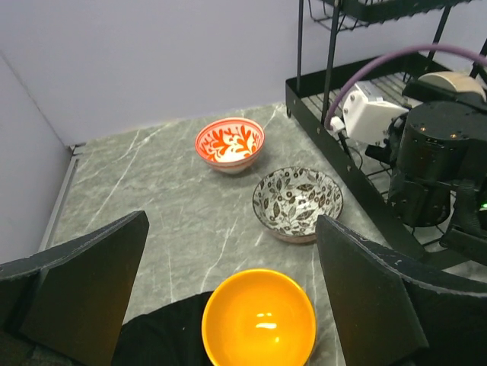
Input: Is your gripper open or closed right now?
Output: My gripper is open.
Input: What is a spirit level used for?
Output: A spirit level is used to check whether a surface is perfectly horizontal or vertical.
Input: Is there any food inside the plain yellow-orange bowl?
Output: No, the plain yellow-orange bowl is empty.
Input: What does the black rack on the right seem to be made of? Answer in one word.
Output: Metal
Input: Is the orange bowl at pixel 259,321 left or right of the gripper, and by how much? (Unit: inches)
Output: Right by 0.9 inches
